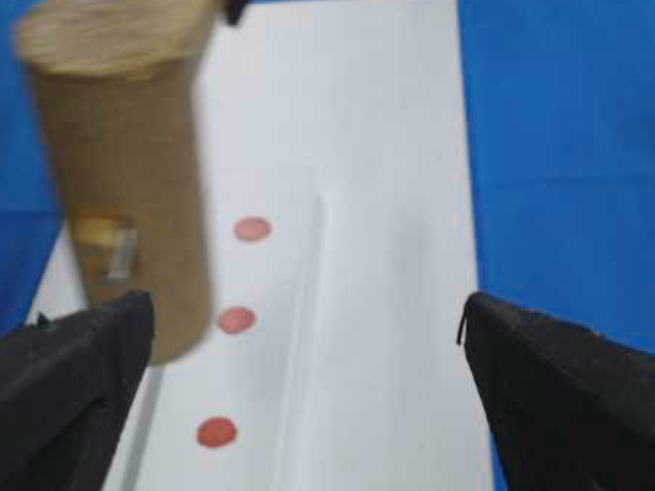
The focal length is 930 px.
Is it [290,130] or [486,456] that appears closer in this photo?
[486,456]

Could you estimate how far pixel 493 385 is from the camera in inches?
5.81

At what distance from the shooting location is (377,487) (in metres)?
0.382

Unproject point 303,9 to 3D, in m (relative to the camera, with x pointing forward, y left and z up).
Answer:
(0.661, 0.017, 0.166)

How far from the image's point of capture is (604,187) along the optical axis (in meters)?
0.504

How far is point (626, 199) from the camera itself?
49.7 cm

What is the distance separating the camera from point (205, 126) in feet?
1.884

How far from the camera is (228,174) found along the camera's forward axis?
0.510 meters

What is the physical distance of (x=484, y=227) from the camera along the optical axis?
1.610ft

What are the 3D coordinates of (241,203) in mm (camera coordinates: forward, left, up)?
(491, 45, 22)

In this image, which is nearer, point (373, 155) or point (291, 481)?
point (291, 481)

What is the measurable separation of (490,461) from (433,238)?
0.136m

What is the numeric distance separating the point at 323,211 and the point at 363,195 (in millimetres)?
24

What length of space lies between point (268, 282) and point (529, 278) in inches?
5.07

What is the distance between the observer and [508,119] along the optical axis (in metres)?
0.555

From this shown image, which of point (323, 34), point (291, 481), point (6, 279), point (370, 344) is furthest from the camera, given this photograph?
point (323, 34)

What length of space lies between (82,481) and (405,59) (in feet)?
1.652

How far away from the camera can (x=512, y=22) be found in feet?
2.063

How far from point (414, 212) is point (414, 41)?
0.167m

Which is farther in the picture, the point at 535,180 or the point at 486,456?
the point at 535,180

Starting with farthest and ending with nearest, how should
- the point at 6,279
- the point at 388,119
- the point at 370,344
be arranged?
the point at 388,119
the point at 6,279
the point at 370,344

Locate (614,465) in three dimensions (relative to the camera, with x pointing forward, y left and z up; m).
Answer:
(0.100, -0.031, -0.024)

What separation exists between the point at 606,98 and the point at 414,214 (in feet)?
0.496
